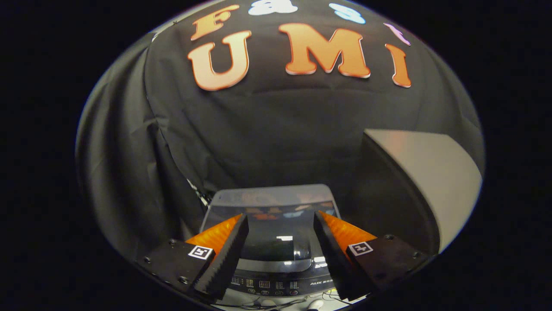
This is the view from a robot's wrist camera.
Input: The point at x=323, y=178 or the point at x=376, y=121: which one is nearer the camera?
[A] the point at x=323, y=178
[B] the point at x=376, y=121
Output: [B]
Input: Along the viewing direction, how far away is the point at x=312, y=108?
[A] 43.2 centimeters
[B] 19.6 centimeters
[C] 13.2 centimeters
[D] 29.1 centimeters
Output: [A]
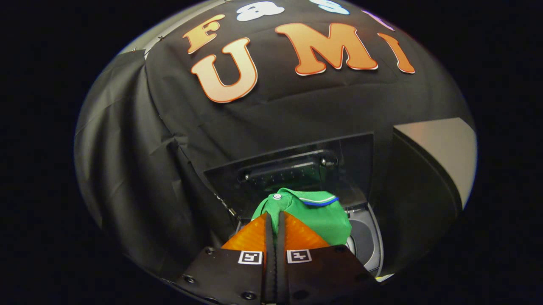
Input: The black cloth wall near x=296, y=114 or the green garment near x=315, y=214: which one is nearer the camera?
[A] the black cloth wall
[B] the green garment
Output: [B]
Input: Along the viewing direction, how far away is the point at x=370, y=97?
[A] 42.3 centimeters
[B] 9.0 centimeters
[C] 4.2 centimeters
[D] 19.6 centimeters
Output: [A]
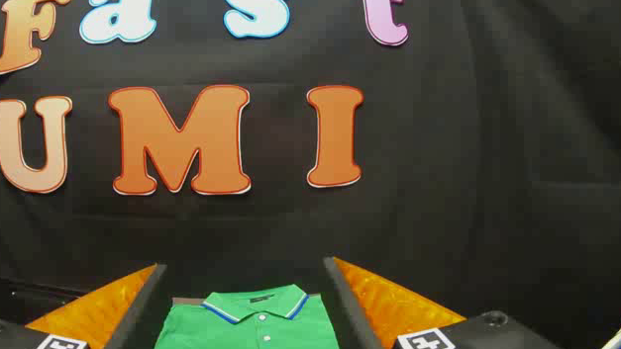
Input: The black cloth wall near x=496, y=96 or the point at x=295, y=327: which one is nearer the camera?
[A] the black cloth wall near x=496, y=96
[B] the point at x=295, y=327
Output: [B]
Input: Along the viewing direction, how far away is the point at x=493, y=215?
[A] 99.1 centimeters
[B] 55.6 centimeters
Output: [A]
